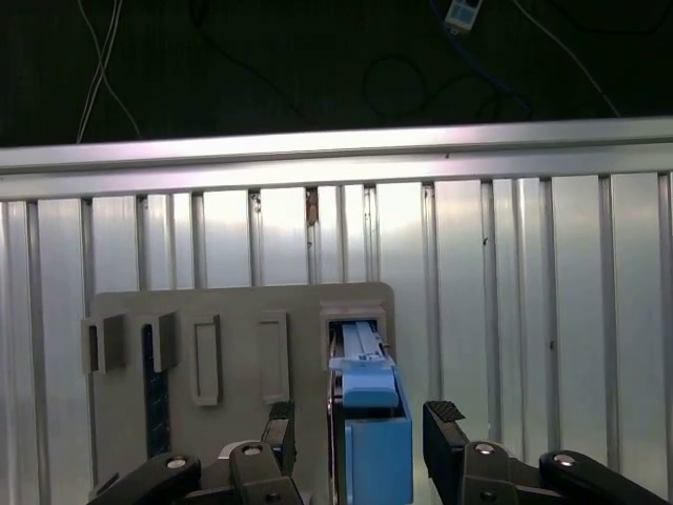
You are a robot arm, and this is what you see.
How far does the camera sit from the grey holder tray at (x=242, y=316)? about 28 centimeters
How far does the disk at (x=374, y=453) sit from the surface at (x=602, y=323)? about 23 centimeters
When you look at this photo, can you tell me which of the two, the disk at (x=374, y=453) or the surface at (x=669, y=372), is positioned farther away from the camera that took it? the surface at (x=669, y=372)
